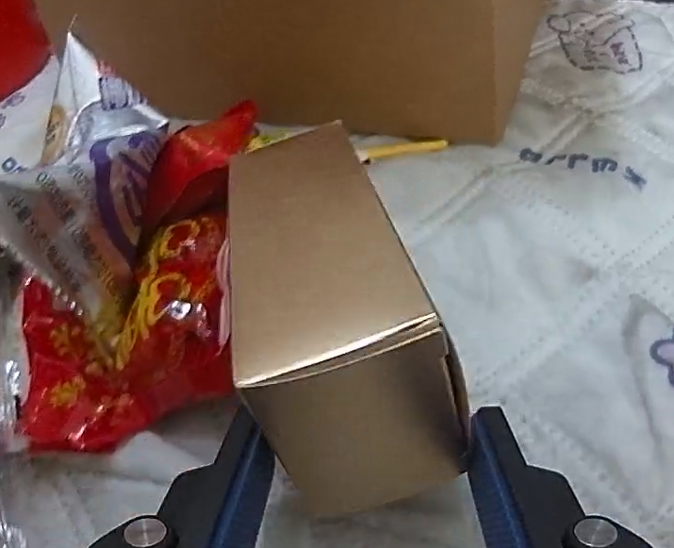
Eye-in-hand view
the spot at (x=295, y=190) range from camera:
128 mm
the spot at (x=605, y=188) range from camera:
189 mm
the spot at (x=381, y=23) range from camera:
191 mm
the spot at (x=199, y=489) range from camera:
91 mm
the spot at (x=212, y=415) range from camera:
159 mm
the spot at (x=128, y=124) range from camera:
183 mm
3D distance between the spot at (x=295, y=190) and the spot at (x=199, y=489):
67 mm
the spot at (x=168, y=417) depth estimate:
160 mm
